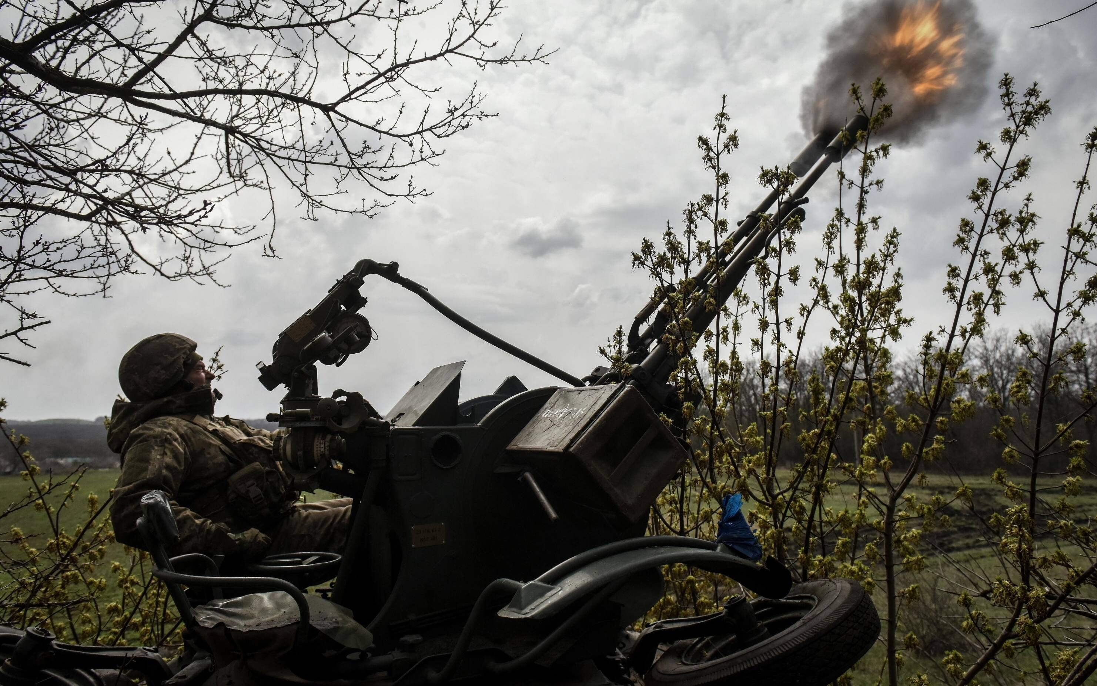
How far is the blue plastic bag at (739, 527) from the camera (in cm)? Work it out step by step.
Edges: (730, 494), (755, 561)
True size ~ 31.6 cm
Size in pixels = sqrt((755 - 730)**2 + (561 - 494)**2) = 72 px
Focal length ~ 780 px
Depth = focal length * true size / size in pixels = 780 * 31.6 / 72 = 342.3 cm
